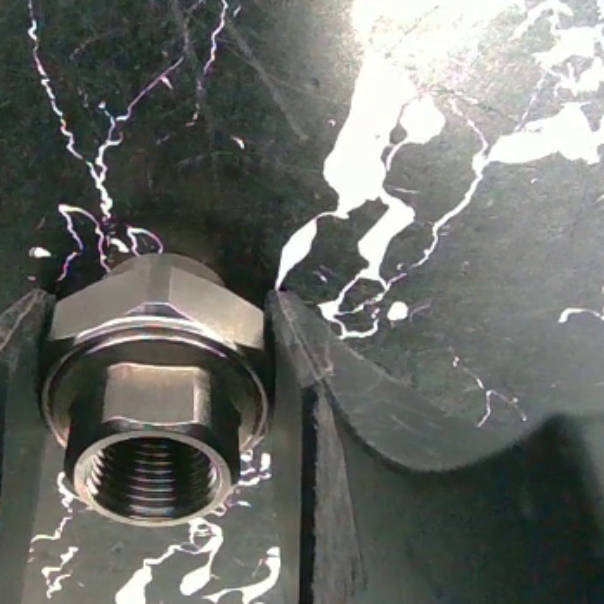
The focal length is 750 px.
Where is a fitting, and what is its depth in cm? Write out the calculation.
Pixel: (153, 355)
Opposite edges: (155, 255), (155, 525)
Size in pixels = 525 - 255 = 270 px
Physical size ≈ 4.5 cm
Depth = focal length × physical size / size in pixels = 750 × 4.5 / 270 = 12.5 cm
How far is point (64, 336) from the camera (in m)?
0.123
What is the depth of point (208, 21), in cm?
11.7
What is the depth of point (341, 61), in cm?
12.0
